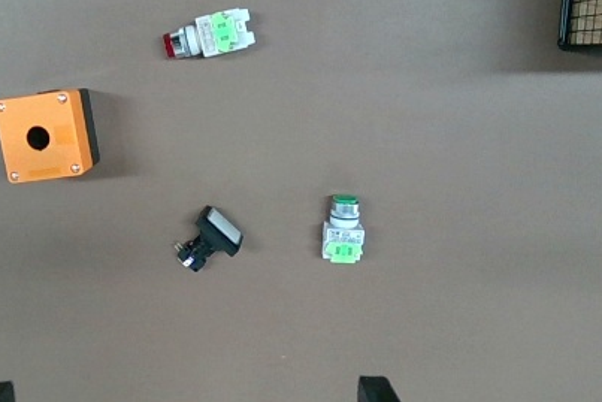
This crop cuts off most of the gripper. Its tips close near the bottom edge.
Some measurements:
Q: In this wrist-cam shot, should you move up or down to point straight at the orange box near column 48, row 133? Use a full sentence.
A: In the gripper's camera frame, the direction toward the orange box is up.
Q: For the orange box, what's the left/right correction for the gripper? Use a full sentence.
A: Seen from the wrist camera, the orange box is offset from the fingertips by 15.2 cm left.
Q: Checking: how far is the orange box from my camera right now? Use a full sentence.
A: The range from the camera to the orange box is 52.4 cm.
